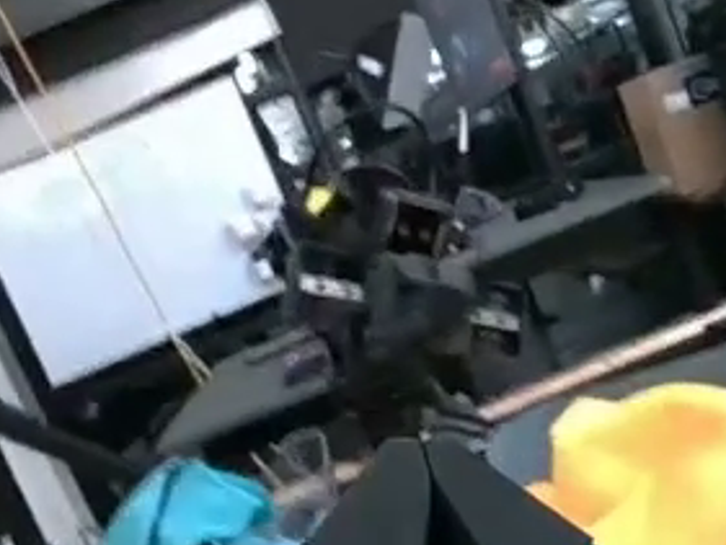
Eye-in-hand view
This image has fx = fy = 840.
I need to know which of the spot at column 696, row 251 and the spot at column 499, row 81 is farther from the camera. spot at column 696, row 251
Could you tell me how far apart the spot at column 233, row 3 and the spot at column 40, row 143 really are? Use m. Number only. 1.1
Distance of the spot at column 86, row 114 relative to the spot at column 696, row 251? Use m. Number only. 2.5
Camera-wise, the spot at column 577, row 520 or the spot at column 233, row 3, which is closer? spot at column 577, row 520
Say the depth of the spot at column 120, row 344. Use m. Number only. 3.6
